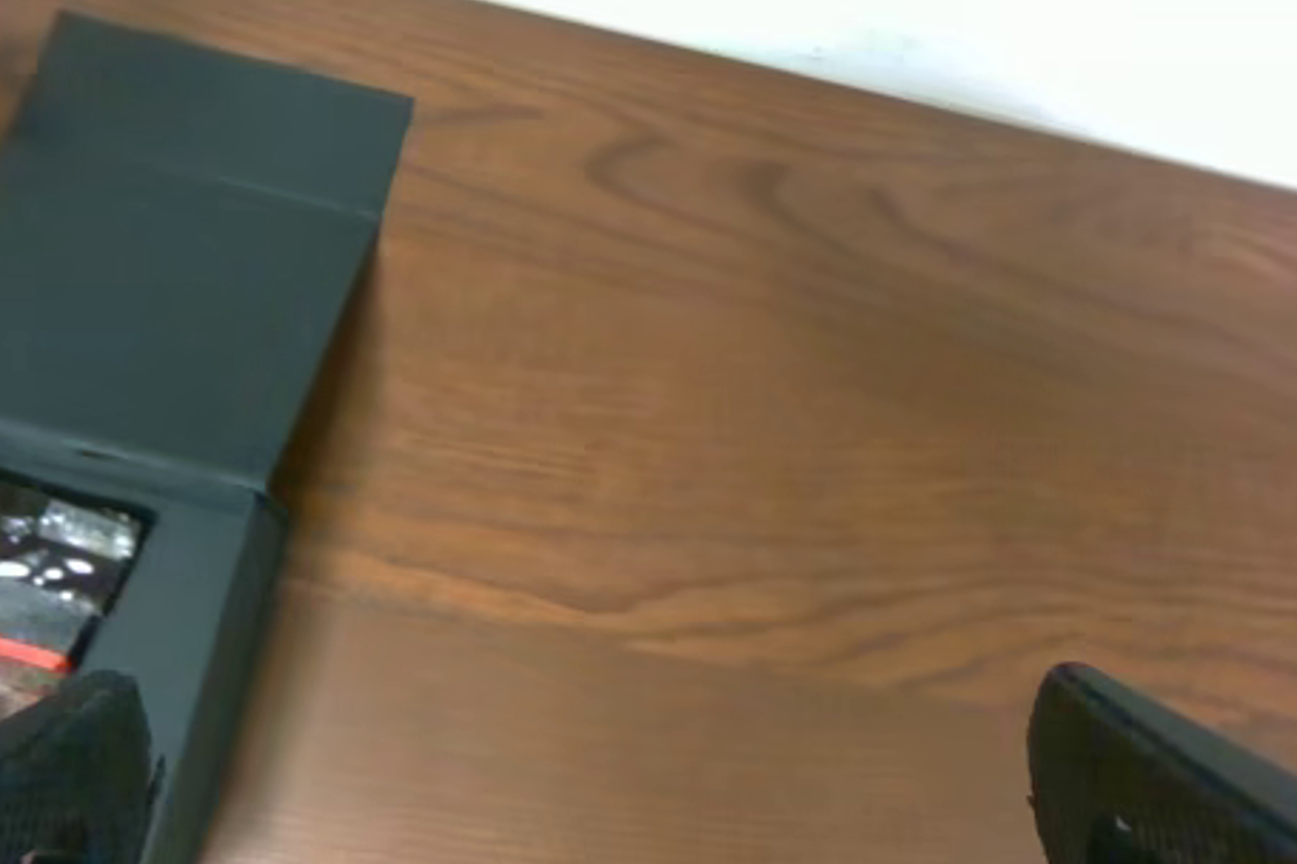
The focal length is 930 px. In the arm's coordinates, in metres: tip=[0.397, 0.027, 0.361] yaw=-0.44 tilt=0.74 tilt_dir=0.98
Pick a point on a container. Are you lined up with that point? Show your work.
Container: at (101, 235)
Spot straight below the gripper: (472, 699)
Error right in the picture ≈ -0.194 m
Error up in the picture ≈ 0.217 m
Picture right, in the arm's axes = (cos(yaw), sin(yaw)) = (cos(-0.44), sin(-0.44)) = (0.905, -0.426)
Picture up, in the arm's axes = (-sin(yaw), cos(yaw)) = (0.426, 0.905)
Move = error right × picture right + error up × picture up = -0.194 × (0.905, -0.426) + 0.217 × (0.426, 0.905) = (-0.083, 0.279) m
New position = tip + move = (0.397, 0.027) + (-0.083, 0.279) = (0.314, 0.306) m
Length of the move = √((-0.083)² + 0.279²) = 0.291 m
Lined up (within 0.02 m)? 0.291 ≥ 0.02, so no
